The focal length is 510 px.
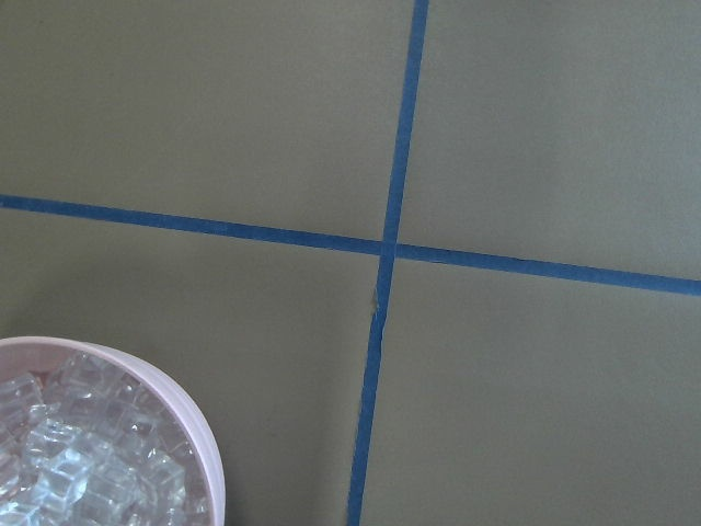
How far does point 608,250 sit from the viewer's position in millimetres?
345

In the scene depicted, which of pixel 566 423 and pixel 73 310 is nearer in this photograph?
pixel 566 423

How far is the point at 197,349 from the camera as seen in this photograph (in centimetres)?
36.1

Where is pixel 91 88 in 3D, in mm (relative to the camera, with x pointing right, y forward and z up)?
(-194, 376, 129)

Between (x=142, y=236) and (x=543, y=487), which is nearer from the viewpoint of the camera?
(x=543, y=487)

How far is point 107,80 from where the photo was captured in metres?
0.375

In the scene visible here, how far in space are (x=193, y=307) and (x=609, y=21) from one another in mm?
355

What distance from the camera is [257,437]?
0.355m

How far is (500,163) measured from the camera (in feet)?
1.156

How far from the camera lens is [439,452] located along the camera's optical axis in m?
0.347

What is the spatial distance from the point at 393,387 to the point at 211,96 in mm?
246

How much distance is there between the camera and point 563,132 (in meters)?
0.350

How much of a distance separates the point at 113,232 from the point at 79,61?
13.2 centimetres

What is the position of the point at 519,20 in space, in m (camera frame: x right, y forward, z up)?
(0.118, 0.356, 0.170)

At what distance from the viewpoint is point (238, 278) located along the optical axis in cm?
36.2

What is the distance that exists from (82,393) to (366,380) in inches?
7.08

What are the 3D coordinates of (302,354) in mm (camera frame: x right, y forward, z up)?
(-34, 356, -65)

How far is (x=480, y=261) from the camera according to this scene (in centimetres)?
35.0

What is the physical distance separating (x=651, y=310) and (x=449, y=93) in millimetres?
202

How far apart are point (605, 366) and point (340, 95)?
262mm
